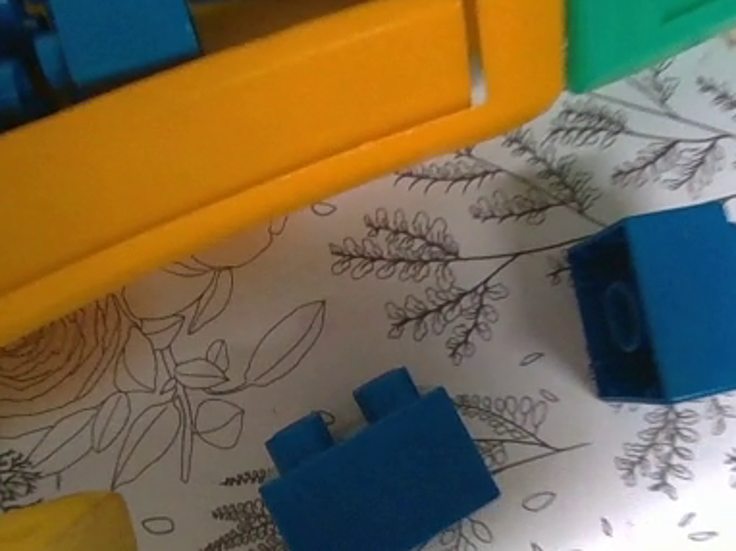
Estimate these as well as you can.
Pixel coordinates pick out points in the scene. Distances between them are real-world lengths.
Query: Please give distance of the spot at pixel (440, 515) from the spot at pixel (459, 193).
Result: 7 cm.
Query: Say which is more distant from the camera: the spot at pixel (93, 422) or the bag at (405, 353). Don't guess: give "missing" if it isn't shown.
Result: missing
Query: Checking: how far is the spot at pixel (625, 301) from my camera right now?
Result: 13 cm.
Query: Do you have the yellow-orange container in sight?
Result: Yes.
